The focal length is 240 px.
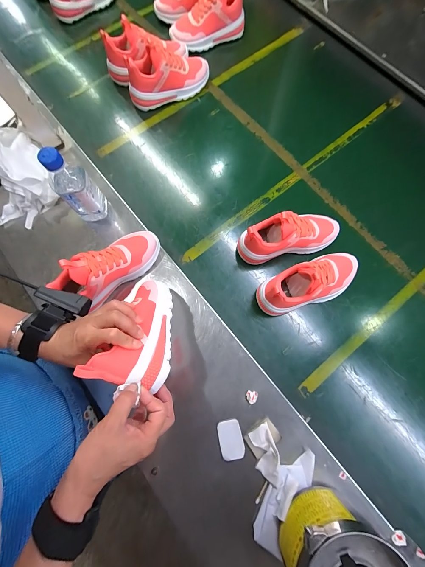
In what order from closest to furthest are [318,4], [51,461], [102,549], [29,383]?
[51,461]
[29,383]
[318,4]
[102,549]

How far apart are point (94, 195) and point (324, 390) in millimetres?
579

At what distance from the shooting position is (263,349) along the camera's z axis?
484 mm

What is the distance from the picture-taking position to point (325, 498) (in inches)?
14.31

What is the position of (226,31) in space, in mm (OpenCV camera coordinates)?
(38, -694, 675)

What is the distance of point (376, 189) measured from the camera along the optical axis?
87.9 cm

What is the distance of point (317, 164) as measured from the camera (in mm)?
597

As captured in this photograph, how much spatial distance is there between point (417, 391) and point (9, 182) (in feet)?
2.953

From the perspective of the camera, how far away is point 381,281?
0.522 m

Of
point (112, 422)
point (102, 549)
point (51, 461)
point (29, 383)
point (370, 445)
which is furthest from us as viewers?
point (102, 549)

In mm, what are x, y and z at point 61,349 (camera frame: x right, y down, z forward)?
(-190, 83, 308)

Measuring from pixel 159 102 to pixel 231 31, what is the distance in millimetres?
305

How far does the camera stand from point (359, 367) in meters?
0.480

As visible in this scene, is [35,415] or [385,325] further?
[385,325]

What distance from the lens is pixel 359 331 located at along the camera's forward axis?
1.638 feet

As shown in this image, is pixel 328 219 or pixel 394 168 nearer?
pixel 328 219

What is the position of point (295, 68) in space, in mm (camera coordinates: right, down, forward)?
(265, -685, 780)

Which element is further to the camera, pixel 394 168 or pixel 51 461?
pixel 394 168

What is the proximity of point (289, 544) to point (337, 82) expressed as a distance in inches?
43.37

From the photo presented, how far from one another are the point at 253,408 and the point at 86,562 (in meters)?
1.111

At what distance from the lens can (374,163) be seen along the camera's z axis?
2.678ft

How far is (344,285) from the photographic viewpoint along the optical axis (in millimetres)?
488

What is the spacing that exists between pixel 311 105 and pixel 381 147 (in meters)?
0.279
